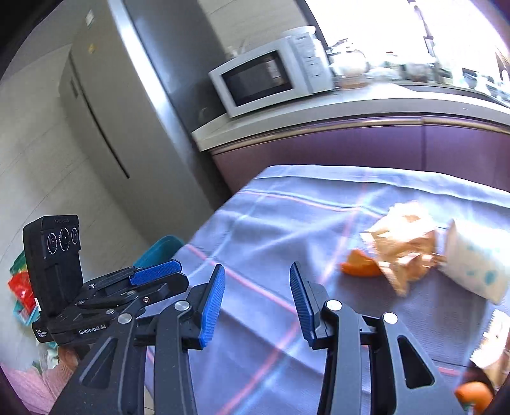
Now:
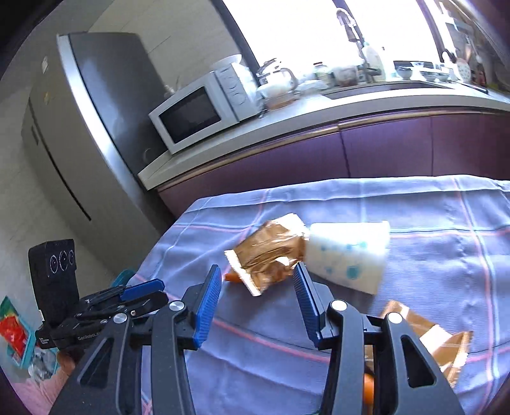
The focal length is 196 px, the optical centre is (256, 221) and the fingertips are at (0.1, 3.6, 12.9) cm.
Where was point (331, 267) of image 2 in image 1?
[475, 270]
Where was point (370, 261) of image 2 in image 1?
[501, 268]
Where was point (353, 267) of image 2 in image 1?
[492, 272]
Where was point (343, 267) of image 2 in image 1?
[484, 271]
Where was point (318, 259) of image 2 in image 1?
[462, 259]
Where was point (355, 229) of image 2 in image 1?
[482, 231]
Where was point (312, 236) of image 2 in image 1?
[457, 233]
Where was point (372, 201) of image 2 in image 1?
[475, 206]
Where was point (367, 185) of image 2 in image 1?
[471, 189]
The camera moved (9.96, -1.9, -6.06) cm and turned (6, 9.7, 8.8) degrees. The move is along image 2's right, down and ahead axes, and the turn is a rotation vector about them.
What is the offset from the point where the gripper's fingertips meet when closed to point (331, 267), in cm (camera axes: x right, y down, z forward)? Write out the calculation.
In image 1: (475, 270)
Lens distortion: too large to triangulate
Depth ~ 16.8 cm
Right of the camera ~ 6.9 cm
Down from the camera ~ 4.3 cm
From the fingertips = (right, down, depth) - fingertips = (6.9, 4.3, 16.8) - (0.1, 3.6, 12.9) = (6.8, 0.7, 3.9) cm
Between the fingers? no
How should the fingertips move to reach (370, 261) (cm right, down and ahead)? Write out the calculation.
In image 1: (501, 268)
Lens distortion: too large to triangulate
Depth ~ 14.5 cm
Right of the camera ~ 9.8 cm
Down from the camera ~ 3.5 cm
From the fingertips = (right, down, depth) - fingertips = (9.8, 3.5, 14.5) - (0.1, 3.6, 12.9) = (9.7, -0.1, 1.6) cm
Between the fingers? no
